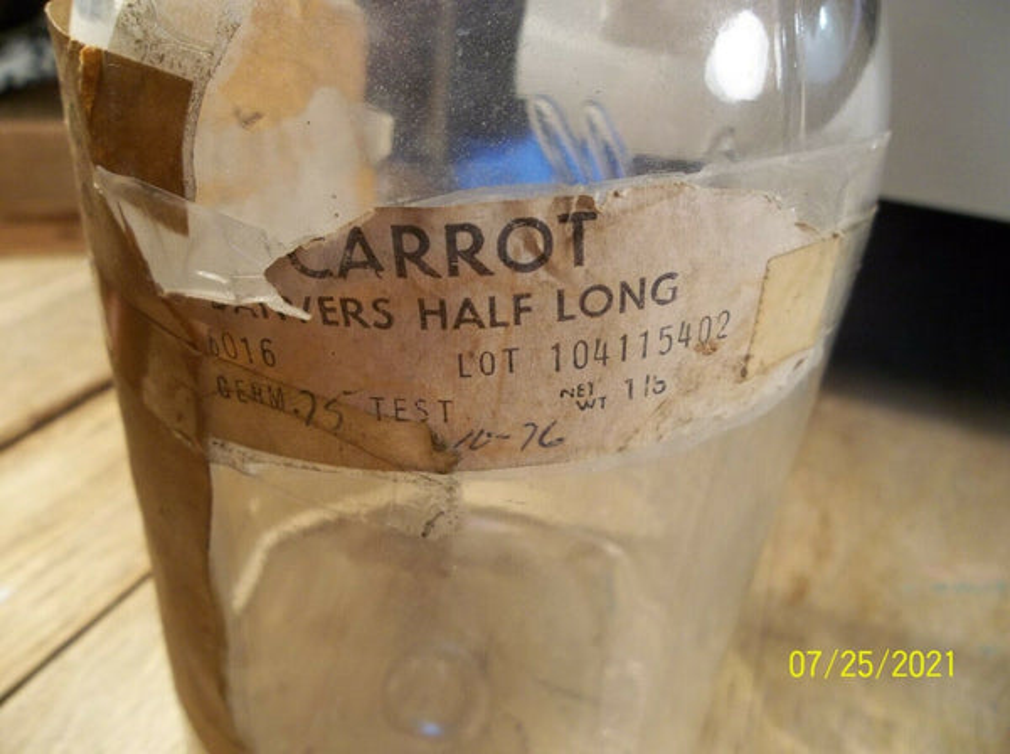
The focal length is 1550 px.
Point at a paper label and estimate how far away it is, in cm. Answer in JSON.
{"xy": [531, 323], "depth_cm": 20.8}
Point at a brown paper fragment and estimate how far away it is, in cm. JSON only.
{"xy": [793, 303], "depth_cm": 22.8}
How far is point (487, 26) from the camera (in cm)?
21.6
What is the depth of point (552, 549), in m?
0.33
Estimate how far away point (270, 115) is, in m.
0.21
